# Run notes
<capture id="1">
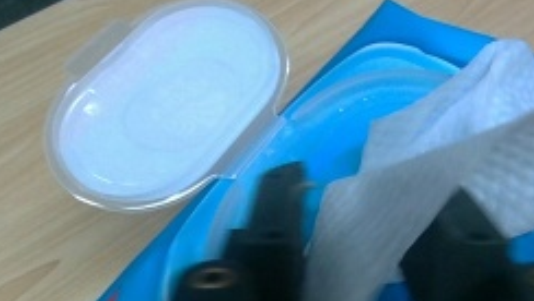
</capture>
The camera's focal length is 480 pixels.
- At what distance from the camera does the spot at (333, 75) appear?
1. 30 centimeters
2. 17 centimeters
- 2
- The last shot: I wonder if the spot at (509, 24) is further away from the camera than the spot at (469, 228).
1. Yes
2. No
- 1
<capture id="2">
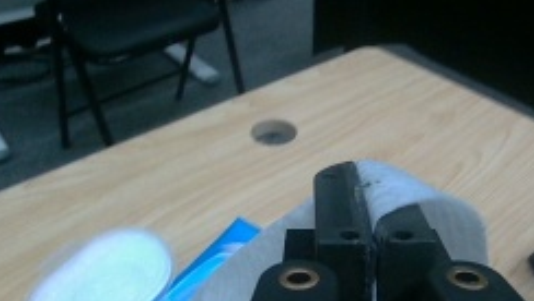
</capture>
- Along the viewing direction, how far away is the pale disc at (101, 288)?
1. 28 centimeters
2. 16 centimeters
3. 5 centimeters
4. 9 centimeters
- 1
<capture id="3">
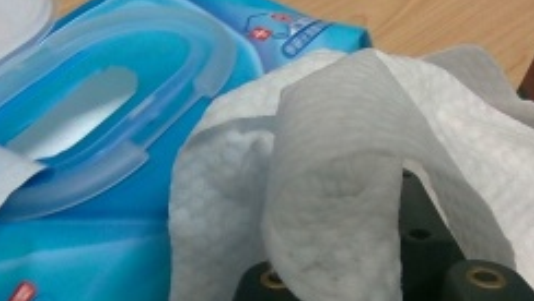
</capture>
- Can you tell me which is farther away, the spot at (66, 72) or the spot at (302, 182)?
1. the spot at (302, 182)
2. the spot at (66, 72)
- 2
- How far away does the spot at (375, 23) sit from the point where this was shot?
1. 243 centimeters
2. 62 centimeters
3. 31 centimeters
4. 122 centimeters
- 3
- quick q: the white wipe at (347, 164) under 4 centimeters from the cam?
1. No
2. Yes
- 1
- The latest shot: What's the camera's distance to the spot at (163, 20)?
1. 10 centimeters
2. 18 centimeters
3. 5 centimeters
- 2
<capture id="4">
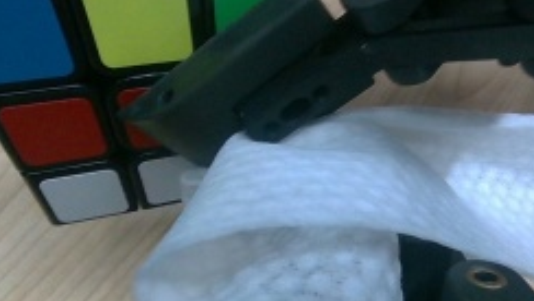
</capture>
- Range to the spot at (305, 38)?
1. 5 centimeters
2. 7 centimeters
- 2
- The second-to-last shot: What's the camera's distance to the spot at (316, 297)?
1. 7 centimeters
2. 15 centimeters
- 1
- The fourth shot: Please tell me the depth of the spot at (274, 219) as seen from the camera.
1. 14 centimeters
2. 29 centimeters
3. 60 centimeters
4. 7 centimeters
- 4
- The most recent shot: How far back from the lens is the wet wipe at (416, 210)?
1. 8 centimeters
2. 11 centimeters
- 1
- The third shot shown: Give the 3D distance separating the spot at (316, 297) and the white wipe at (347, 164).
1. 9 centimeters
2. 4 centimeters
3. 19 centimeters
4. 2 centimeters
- 4
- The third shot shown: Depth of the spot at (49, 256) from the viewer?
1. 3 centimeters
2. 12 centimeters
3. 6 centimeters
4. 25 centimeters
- 2
